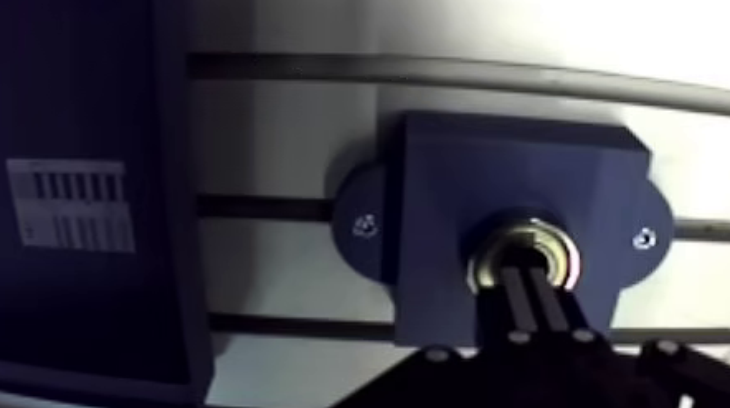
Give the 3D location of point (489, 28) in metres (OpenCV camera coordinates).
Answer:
(0.038, -0.054, 0.187)

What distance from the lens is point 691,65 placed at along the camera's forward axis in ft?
0.61

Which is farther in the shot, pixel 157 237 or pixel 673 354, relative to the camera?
pixel 157 237

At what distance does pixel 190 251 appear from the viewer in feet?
0.71

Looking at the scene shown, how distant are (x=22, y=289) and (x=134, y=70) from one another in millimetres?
108

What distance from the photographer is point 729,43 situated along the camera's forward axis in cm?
18.2

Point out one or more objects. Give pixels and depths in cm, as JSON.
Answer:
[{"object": "dark blue housing", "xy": [433, 222], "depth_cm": 18.8}, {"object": "metal bearing", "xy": [519, 227], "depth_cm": 18.2}]

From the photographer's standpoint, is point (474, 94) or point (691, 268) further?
point (691, 268)

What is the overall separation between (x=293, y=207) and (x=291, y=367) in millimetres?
70

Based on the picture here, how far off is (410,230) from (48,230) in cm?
13.6

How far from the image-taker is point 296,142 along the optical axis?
0.21m

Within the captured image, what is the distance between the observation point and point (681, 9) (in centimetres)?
17.9

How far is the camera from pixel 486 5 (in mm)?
184

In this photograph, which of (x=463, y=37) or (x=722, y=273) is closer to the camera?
(x=463, y=37)

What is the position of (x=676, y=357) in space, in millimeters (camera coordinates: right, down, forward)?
(65, 32, 120)

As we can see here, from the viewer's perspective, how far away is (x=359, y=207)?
20.5cm

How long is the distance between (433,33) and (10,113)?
14.8 centimetres

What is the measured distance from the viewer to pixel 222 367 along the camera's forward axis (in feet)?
0.82
